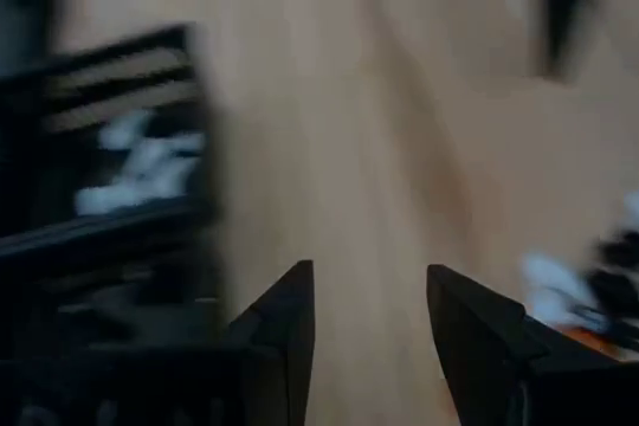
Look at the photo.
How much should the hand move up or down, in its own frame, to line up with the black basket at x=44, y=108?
up by 3.8 centimeters
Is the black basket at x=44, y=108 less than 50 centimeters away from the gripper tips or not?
yes
